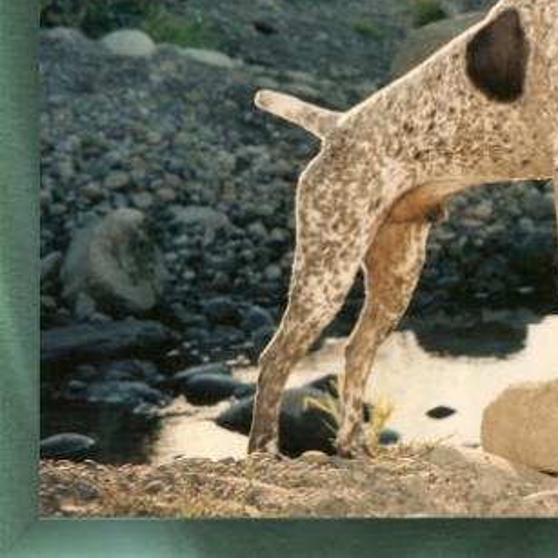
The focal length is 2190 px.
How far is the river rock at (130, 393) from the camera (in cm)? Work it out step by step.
Endpoints: (86, 388), (166, 400)
True span ≈ 28.5 cm
Apparent span = √((166 - 86)² + (400 - 388)²) = 81 px
Distance from the camera = focal length × true span / apparent span = 2190 × 28.5 / 81 = 770.6 cm
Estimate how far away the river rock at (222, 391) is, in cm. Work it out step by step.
Endpoints: (180, 389), (255, 389)
True span ≈ 26.3 cm
Apparent span = 255 - 180 = 75 px
Distance from the camera = focal length × true span / apparent span = 2190 × 26.3 / 75 = 768.0 cm
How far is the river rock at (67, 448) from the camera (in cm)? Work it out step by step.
Endpoints: (39, 446), (95, 446)
True span ≈ 18.6 cm
Apparent span = 95 - 39 = 56 px
Distance from the camera = focal length × true span / apparent span = 2190 × 18.6 / 56 = 727.4 cm
